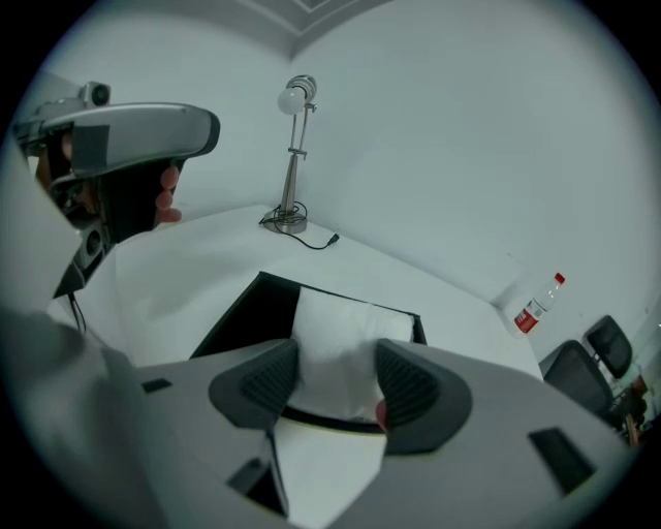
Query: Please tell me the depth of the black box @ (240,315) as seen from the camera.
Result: It's about 14.6 cm away.
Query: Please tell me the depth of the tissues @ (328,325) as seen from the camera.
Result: It's about 10.1 cm away.
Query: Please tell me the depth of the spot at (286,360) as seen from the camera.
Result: It's about 8.2 cm away.
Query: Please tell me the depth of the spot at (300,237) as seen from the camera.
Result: It's about 48.8 cm away.
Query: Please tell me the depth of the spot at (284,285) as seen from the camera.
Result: It's about 17.5 cm away.
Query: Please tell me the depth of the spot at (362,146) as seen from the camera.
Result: It's about 43.0 cm away.
